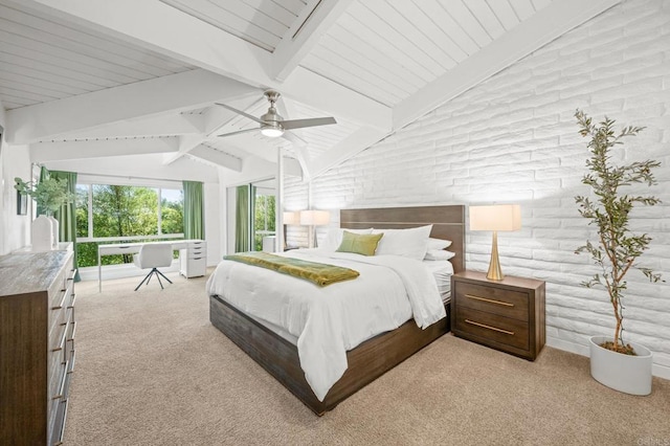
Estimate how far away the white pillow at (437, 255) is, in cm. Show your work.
Edges: (425, 254), (454, 255)
Real size ~ 33.7 cm
Apparent size = sqrt((454 - 425)**2 + (255 - 254)**2) = 29 px
Focal length ~ 290 px
Distance = focal length * real size / apparent size = 290 * 33.7 / 29 = 337.0 cm
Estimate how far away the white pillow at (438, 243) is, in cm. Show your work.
Edges: (427, 242), (451, 244)
Real size ~ 28.6 cm
Apparent size = sqrt((451 - 427)**2 + (244 - 242)**2) = 24 px
Distance = focal length * real size / apparent size = 290 * 28.6 / 24 = 345.6 cm
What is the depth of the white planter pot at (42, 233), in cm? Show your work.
Edges: (41, 215), (43, 251)
Real size ~ 36.8 cm
Apparent size = sqrt((43 - 41)**2 + (251 - 215)**2) = 36 px
Distance = focal length * real size / apparent size = 290 * 36.8 / 36 = 296.4 cm
